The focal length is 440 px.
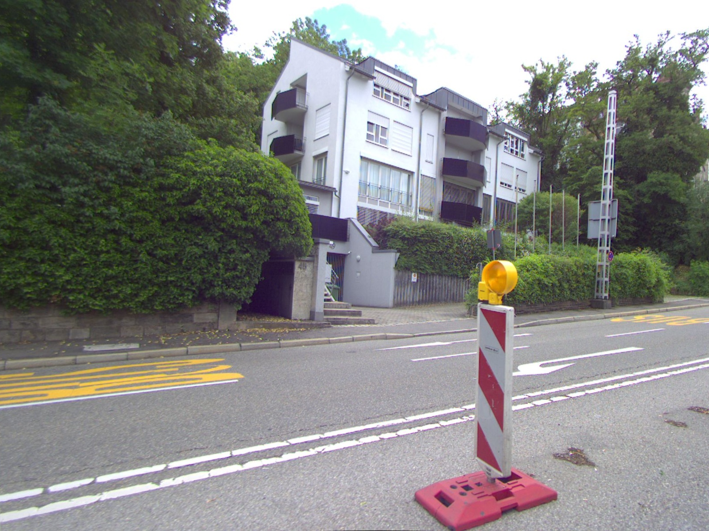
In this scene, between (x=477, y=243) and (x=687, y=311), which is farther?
(x=477, y=243)

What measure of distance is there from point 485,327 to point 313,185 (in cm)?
2221

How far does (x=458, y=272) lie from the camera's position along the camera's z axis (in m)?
21.7

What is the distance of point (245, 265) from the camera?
1047 cm

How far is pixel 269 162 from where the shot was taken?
33.0ft

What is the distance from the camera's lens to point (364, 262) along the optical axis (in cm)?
2199

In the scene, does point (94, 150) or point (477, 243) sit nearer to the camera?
point (94, 150)

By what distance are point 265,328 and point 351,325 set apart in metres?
2.31

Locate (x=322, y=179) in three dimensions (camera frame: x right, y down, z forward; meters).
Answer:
(-1.89, -4.92, 26.24)

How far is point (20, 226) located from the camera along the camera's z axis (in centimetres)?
847

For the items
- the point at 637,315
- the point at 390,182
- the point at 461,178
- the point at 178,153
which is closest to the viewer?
the point at 178,153

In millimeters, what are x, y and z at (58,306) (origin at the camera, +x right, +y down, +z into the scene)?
(-5923, 790, 9136)

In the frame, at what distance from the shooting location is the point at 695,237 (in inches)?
1190

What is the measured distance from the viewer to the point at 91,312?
944cm

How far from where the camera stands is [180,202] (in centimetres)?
970

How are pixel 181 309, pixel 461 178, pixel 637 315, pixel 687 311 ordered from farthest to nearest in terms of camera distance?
pixel 461 178 → pixel 687 311 → pixel 637 315 → pixel 181 309

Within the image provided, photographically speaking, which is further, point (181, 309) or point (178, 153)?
point (181, 309)

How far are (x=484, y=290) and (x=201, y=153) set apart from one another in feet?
33.4

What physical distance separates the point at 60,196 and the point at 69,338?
2.70 metres

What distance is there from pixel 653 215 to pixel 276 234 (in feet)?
114

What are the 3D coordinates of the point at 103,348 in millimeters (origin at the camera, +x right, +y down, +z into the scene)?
(-4650, 1490, 8390)

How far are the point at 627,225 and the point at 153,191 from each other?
35.1 metres

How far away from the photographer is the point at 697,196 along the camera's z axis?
99.3 feet
